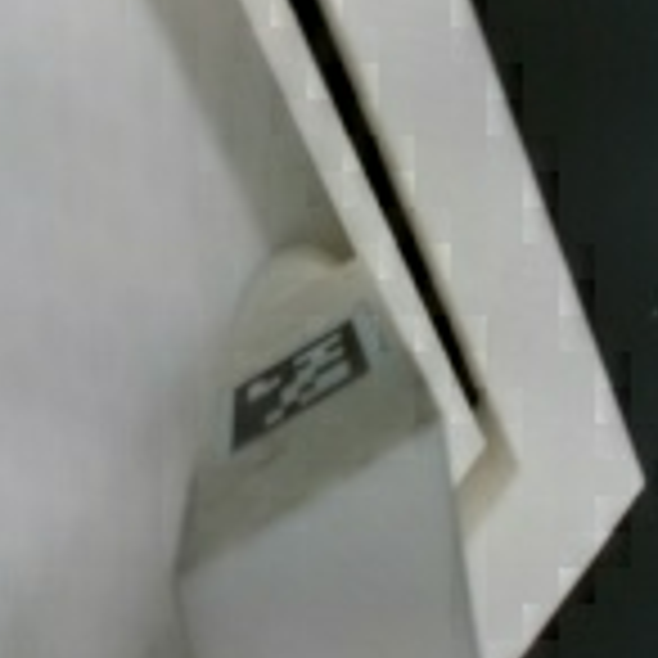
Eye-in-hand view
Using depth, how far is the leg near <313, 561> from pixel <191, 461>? About 3.6 inches.
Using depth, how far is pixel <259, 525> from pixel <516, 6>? About 4.3 inches.
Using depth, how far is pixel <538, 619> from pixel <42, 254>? About 4.5 inches.
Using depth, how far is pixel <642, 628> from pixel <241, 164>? About 4.8 inches.
